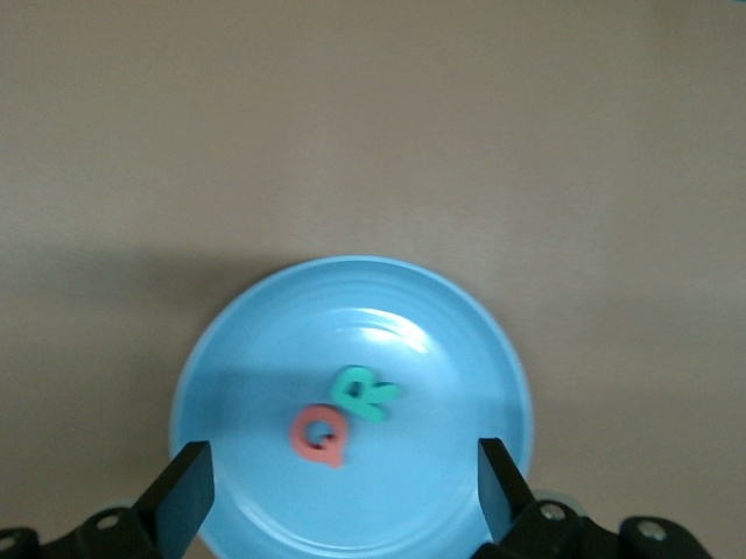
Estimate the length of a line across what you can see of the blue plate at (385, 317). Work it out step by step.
Real size ≈ 19.5 cm
Edges: (174, 407), (529, 407)
Size in the image = 529 - 174 = 355 px
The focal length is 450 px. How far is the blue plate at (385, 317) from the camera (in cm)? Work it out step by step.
Depth = focal length · real size / size in the image = 450 · 19.5 / 355 = 24.7 cm
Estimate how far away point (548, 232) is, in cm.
28.3
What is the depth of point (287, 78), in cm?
26.9
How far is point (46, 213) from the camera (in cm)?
25.4
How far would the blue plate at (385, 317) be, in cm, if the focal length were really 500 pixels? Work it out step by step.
Depth = focal length · real size / size in the image = 500 · 19.5 / 355 = 27.5 cm
